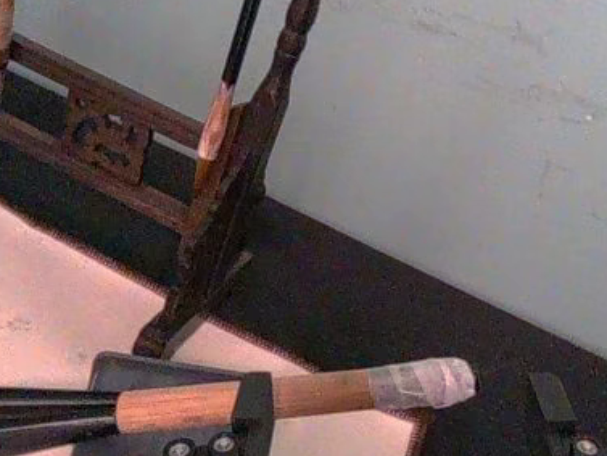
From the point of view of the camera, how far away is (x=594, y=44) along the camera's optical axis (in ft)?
1.218

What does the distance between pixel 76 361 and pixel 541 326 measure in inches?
12.58

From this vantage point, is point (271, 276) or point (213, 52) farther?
point (213, 52)

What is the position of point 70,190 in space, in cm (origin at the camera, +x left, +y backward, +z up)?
(14.3, -40.9, 2.4)

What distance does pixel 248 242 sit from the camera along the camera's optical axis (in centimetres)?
43.7

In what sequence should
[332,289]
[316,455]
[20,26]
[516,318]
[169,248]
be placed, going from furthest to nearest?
[20,26] > [516,318] > [332,289] > [169,248] > [316,455]

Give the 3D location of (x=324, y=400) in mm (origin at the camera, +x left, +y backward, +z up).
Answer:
(-7, -204, -54)

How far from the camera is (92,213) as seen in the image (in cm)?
39.8

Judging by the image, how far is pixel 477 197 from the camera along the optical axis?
439 millimetres

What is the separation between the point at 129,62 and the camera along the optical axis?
1.647ft

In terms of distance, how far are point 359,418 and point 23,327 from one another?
0.553ft

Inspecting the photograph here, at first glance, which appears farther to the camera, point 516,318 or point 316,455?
point 516,318

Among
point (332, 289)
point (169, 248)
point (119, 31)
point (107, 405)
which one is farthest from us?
point (119, 31)

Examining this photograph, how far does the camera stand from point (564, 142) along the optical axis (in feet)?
1.319

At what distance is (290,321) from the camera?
0.381 m

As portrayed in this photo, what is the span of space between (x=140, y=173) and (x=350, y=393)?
0.591 feet

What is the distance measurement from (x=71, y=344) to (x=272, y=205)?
0.201 meters

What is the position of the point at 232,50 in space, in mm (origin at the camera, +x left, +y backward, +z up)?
(30, -274, 77)

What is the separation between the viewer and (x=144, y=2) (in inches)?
18.75

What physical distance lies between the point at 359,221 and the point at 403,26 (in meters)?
0.148

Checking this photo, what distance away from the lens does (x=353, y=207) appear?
1.567 feet

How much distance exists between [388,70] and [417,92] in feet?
0.083

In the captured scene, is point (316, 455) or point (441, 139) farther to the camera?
point (441, 139)
